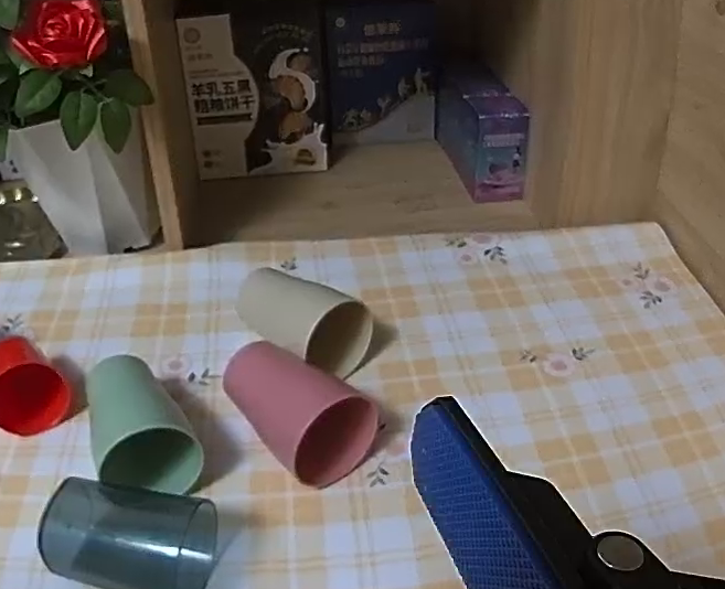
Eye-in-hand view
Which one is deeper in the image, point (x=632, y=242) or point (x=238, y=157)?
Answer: Point (x=238, y=157).
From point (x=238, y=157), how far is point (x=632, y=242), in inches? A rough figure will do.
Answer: About 20 inches.
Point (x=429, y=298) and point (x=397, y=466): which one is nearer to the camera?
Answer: Point (x=397, y=466).
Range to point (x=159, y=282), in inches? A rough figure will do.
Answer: About 26 inches.
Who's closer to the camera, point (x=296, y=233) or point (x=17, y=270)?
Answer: Point (x=17, y=270).
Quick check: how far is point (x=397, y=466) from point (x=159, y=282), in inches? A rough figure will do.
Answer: About 12 inches.
